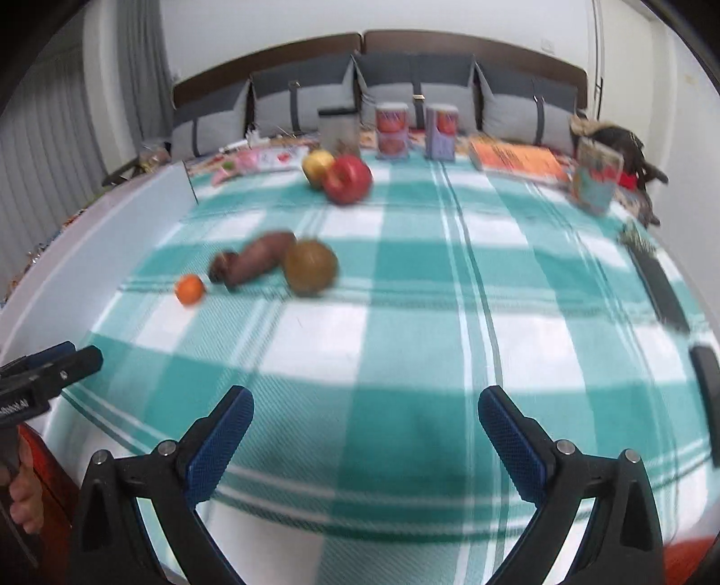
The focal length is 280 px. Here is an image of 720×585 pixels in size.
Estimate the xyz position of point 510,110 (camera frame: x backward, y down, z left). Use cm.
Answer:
(-92.4, -94.2, -69.1)

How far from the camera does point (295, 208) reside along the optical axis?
0.365 metres

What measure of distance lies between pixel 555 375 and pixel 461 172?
16.22 inches

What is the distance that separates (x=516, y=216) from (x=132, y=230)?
0.550m

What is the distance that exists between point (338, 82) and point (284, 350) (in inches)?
53.52

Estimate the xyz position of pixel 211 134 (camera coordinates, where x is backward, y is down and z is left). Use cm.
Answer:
(-110.9, -95.0, 82.7)

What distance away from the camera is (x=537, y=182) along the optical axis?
16.54 inches

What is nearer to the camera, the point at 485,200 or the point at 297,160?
the point at 485,200

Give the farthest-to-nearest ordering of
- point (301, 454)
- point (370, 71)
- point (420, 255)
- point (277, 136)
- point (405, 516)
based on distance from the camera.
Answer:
point (277, 136) > point (370, 71) > point (420, 255) > point (301, 454) > point (405, 516)

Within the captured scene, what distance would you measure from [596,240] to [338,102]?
1.248m

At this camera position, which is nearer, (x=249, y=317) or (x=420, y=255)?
(x=249, y=317)

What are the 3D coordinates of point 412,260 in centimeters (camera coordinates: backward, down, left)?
(-26.5, -4.8, -4.8)

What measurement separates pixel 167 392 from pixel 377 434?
168 mm

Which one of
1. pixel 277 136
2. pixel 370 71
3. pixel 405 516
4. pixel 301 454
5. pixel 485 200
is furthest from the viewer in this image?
pixel 277 136

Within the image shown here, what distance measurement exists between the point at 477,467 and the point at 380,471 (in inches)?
2.24

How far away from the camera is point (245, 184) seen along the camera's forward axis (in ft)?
1.548

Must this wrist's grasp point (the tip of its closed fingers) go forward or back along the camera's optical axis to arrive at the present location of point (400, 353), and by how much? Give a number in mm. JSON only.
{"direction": "forward", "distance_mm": 65}

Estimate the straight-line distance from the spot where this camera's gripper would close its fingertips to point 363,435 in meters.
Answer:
0.046

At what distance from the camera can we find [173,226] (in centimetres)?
37.7

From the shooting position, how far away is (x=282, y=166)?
492 mm

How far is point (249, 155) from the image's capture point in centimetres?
48.5

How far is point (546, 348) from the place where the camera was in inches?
7.23

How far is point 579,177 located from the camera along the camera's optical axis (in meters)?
0.344

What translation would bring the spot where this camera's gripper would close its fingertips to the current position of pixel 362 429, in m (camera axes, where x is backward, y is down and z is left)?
(-0.028, 0.036, 0.002)

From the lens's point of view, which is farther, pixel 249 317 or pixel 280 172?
pixel 280 172

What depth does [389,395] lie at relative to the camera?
172 mm

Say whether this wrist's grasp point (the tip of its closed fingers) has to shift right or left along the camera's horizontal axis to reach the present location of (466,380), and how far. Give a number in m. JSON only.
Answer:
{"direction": "right", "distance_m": 0.068}
